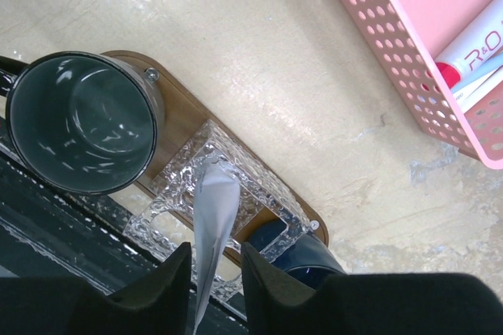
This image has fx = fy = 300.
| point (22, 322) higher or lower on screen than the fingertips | lower |
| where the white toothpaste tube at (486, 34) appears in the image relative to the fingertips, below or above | above |
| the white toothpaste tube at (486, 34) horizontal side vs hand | right |
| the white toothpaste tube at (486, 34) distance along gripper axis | 19cm |
